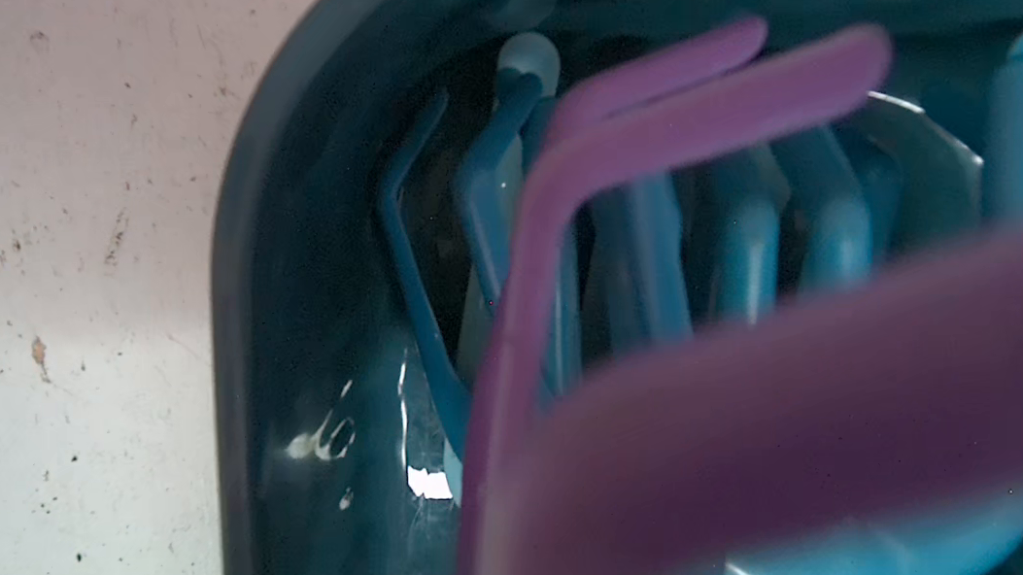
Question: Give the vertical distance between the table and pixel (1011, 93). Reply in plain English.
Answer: It's 0.04 metres up.

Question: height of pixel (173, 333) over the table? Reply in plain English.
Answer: It's 0.00 metres up.

